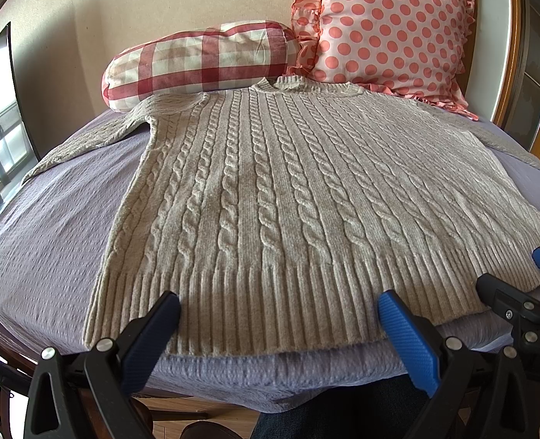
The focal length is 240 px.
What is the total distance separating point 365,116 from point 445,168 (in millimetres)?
146

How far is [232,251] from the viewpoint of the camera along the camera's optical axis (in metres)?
0.137

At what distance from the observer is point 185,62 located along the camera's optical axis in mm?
376

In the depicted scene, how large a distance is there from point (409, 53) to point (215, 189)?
1.803 feet

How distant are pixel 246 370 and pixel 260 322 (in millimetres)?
25

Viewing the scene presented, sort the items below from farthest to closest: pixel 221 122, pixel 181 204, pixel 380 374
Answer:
pixel 221 122 → pixel 181 204 → pixel 380 374

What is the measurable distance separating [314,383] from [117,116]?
563 mm

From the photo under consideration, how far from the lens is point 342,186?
181 mm

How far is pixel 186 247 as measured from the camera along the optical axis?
14.0 cm

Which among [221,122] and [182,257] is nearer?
[182,257]

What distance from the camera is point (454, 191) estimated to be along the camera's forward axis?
0.178 metres

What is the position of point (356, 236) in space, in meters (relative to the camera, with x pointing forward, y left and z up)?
(0.143, -0.055, -0.010)

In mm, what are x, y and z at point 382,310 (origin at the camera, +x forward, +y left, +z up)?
(100, -54, -44)

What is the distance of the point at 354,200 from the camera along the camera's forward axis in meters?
0.169

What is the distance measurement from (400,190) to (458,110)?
0.555 m

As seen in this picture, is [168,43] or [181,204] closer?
[181,204]

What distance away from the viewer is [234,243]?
0.467ft

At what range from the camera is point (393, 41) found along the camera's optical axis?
36.8 centimetres

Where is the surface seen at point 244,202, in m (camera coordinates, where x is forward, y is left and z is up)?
(0.170, 0.018, 0.012)

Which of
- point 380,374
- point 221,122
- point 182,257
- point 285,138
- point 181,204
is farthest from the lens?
point 221,122

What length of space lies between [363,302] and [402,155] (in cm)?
18.6

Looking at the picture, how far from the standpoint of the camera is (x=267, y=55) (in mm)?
391

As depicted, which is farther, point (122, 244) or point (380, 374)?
point (122, 244)
